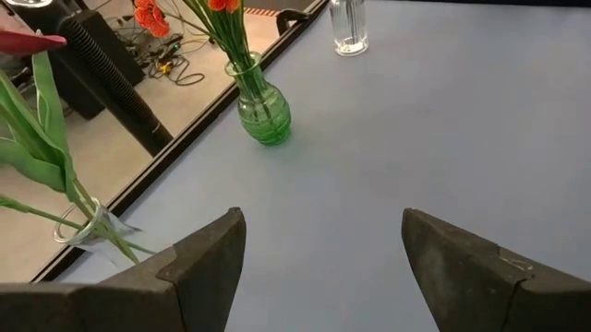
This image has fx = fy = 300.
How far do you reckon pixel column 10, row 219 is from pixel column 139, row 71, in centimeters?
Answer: roughly 138.8 centimeters
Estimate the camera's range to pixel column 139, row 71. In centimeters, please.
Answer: roughly 250.0 centimeters
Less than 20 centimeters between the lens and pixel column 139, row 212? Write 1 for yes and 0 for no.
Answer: 0
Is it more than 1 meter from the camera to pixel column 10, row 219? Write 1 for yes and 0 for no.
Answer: 1
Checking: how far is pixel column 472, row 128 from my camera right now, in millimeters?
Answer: roughly 396 millimeters
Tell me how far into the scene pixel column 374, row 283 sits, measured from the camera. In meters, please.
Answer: roughly 0.310 meters
